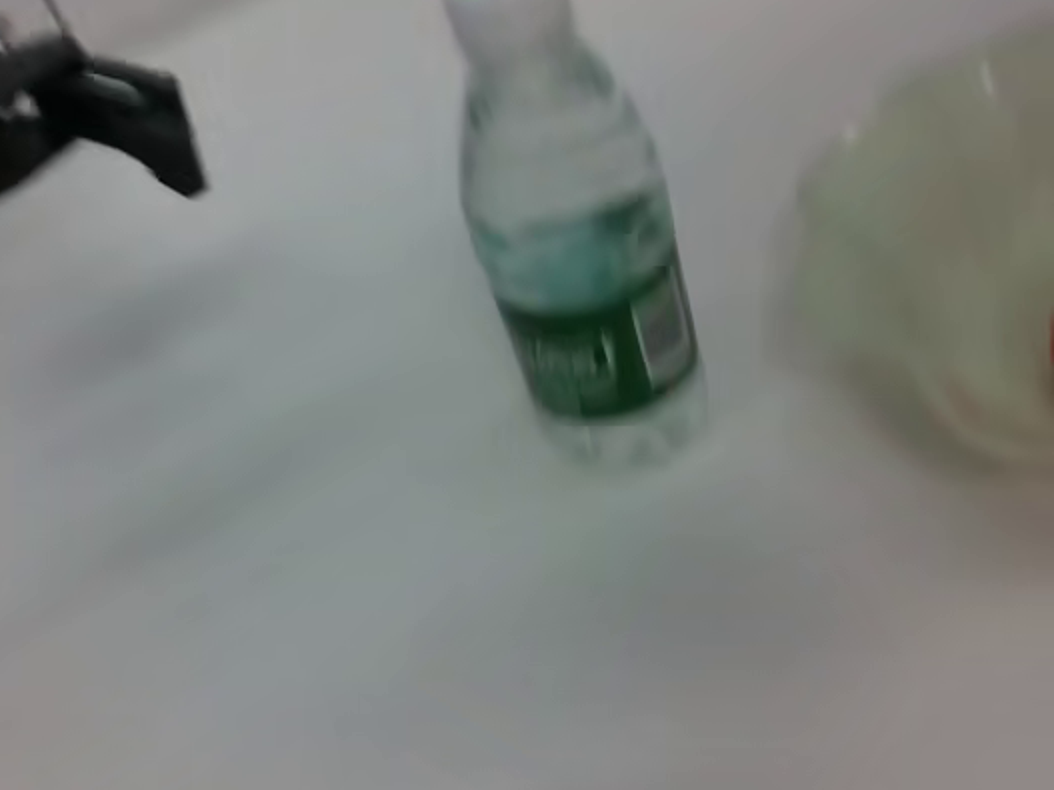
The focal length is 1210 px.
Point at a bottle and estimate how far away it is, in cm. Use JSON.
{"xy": [587, 275], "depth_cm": 35.4}
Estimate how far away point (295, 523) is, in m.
0.437
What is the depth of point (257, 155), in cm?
61.3
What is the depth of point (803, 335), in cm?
42.3
